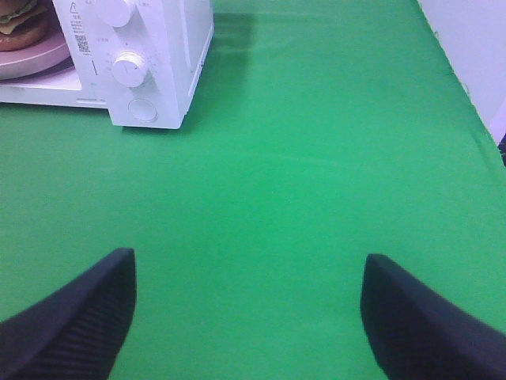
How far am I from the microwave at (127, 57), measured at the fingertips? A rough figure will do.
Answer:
16 in.
